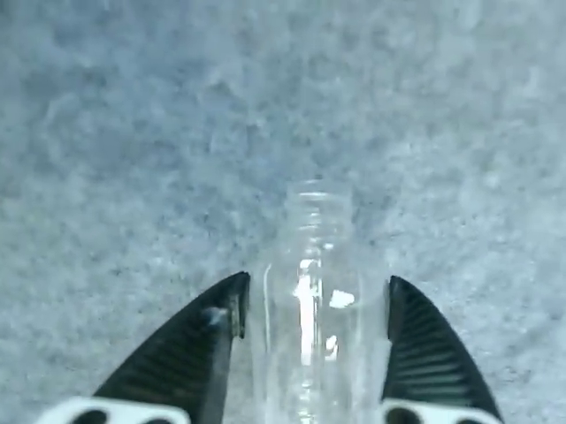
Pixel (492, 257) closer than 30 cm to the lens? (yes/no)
Yes

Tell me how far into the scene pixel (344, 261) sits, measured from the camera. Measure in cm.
12.2 cm

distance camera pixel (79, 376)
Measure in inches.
6.4 in

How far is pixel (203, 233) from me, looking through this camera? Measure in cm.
12.9 cm

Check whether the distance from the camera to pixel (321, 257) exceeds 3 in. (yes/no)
Yes

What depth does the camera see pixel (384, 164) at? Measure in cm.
11.5 cm

